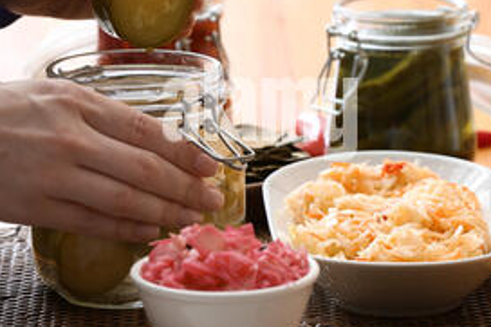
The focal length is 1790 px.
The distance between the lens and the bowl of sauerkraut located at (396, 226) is one hundred thirty centimetres.
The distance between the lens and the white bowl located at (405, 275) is one hundred twenty-three centimetres.
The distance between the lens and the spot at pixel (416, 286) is one hundred twenty-four centimetres.
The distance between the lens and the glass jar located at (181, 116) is one hundred twenty-six centimetres.
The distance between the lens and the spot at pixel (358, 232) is one hundred twenty-nine centimetres.
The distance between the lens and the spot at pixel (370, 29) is one hundred fifty-four centimetres.
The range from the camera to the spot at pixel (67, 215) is one hundred twenty centimetres.
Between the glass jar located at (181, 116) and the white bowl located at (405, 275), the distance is nineteen centimetres.
